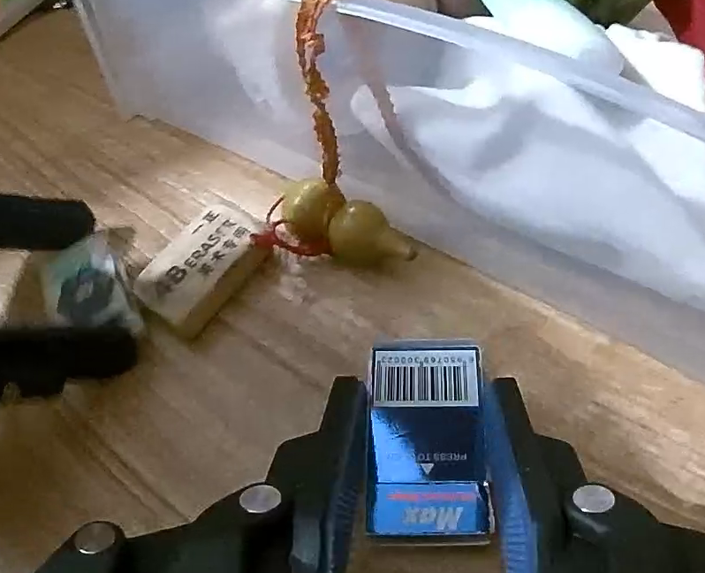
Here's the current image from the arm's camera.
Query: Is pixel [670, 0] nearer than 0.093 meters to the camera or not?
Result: No
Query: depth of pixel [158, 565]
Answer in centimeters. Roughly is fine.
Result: 7 centimeters
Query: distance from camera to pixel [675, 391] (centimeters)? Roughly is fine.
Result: 12 centimeters
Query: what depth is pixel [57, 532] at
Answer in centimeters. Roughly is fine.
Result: 12 centimeters
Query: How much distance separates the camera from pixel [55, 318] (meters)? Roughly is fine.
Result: 0.15 meters
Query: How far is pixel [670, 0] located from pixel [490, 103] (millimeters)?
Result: 99 millimeters
